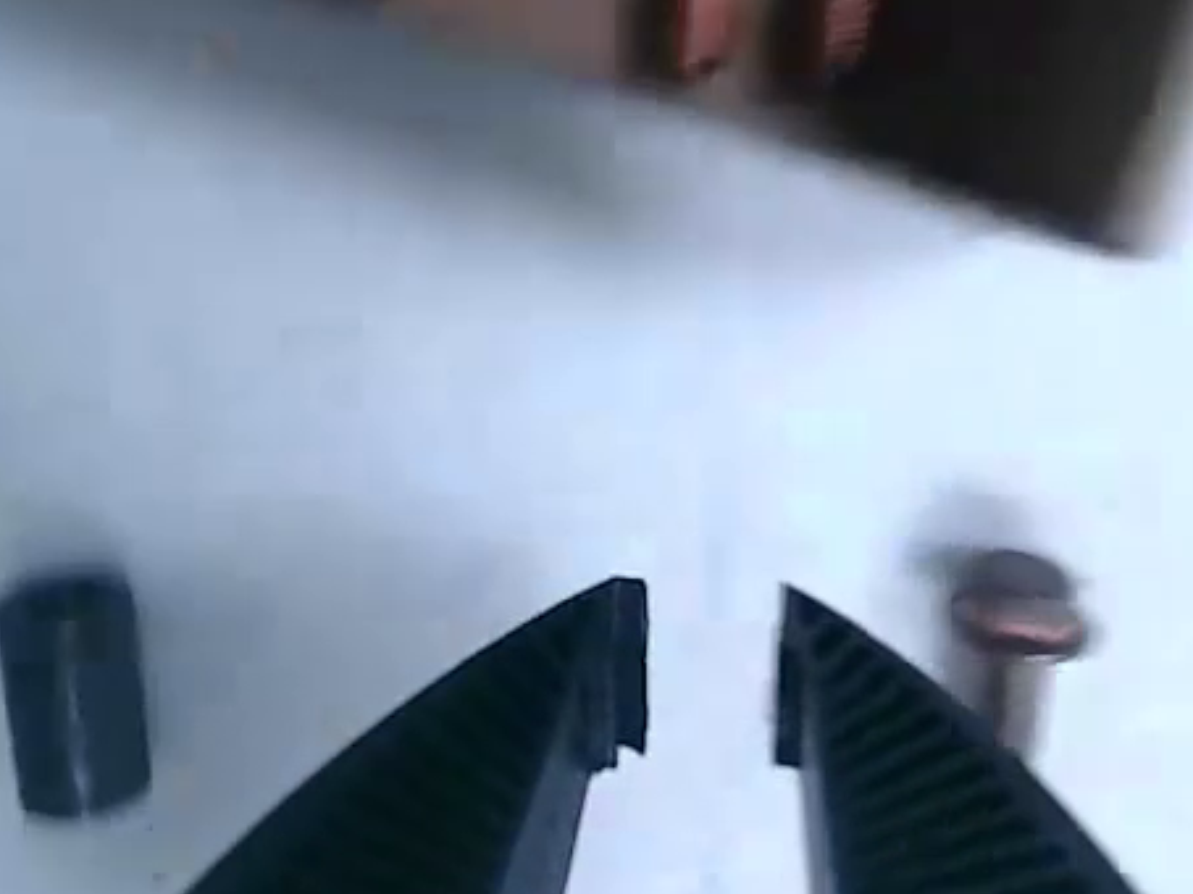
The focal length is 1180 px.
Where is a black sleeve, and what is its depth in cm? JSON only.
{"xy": [69, 687], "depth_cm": 16.4}
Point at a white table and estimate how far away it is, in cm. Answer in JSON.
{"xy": [382, 400], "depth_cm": 16.9}
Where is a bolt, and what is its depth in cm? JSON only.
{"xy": [1015, 627], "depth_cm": 16.1}
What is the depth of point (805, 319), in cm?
16.3
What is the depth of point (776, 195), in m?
0.159
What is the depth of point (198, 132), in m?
0.161
